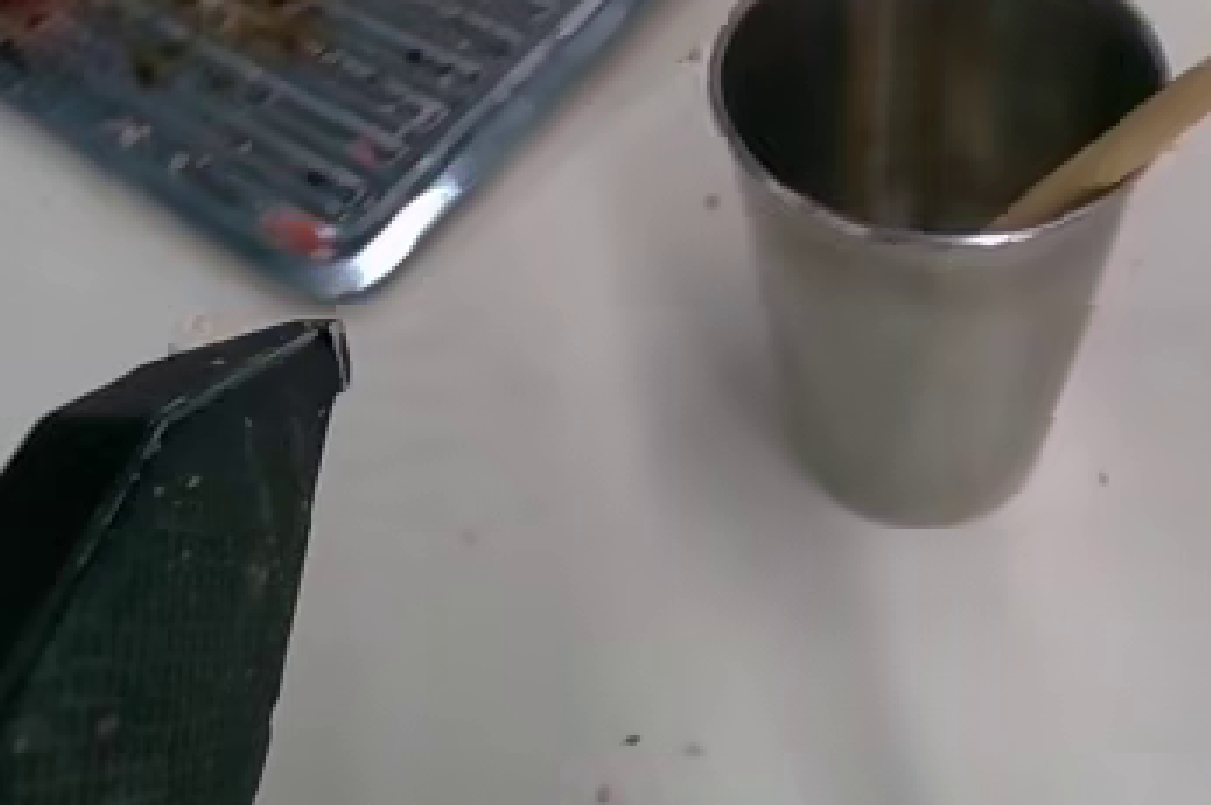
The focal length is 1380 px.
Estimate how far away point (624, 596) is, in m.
0.226
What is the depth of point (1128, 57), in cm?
19.4
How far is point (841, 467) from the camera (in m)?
0.227
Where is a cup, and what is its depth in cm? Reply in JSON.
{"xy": [904, 75], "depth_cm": 21.7}
